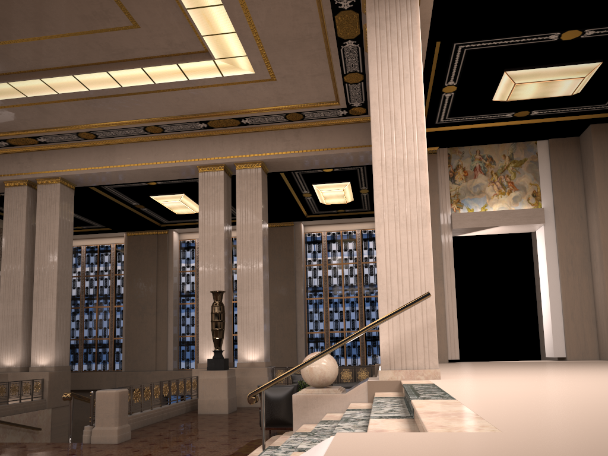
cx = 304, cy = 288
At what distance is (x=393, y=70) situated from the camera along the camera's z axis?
6.89m

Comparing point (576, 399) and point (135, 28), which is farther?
point (135, 28)

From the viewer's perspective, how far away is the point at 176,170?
14.3 m

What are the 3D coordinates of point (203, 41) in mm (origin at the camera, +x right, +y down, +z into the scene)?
(-1940, -4746, 10084)

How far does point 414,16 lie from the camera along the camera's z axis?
22.7 ft

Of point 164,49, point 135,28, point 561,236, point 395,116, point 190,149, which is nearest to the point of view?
point 395,116

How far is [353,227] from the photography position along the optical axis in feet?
68.0

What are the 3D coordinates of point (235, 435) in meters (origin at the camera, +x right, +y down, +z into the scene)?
(-1.13, 2.42, 8.59)

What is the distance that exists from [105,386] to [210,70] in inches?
552

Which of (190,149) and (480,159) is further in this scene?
(190,149)

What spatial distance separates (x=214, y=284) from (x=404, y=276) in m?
7.97

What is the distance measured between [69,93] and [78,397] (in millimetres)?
7338

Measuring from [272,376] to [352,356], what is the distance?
7356 mm

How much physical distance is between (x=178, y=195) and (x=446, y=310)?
932cm

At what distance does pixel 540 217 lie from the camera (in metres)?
12.5

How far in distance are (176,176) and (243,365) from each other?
575 centimetres

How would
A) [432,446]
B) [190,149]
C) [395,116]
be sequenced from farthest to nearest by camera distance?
[190,149]
[395,116]
[432,446]

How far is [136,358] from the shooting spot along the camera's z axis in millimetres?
20824

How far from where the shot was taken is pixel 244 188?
1385cm

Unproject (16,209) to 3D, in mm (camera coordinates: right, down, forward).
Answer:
(-8124, -2212, 14804)

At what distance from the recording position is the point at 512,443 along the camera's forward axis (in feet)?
6.93

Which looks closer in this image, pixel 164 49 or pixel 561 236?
pixel 164 49

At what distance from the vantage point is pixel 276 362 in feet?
65.5
